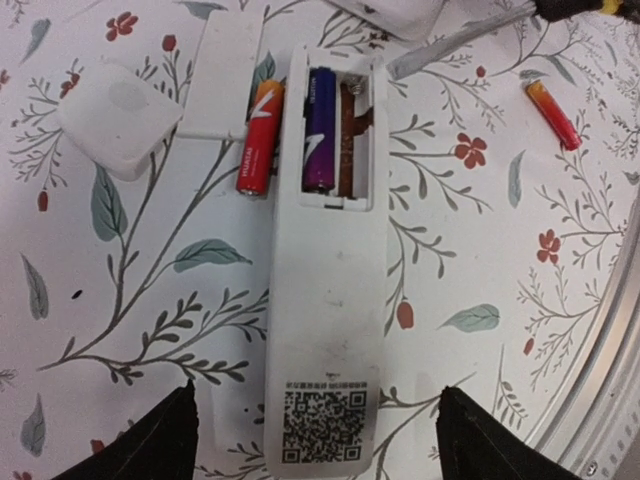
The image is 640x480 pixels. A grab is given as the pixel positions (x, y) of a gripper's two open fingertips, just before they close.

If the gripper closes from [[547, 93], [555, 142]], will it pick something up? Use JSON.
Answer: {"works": false, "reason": "slips"}

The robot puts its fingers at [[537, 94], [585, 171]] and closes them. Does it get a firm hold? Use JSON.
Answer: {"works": false, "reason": "finger_hits_object"}

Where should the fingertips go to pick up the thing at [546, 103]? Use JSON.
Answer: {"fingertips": [[538, 138], [564, 101]]}

